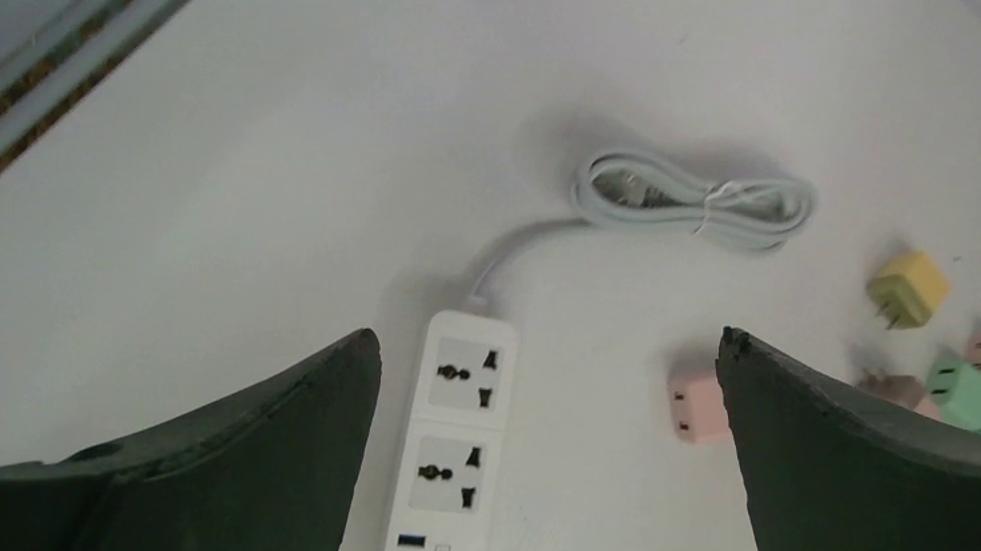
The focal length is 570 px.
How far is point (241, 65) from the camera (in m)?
0.311
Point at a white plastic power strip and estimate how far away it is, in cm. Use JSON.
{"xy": [466, 371], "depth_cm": 29.9}
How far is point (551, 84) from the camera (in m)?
0.370
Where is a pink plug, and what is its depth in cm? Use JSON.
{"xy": [694, 390], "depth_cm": 34.3}
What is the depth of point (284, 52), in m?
0.319
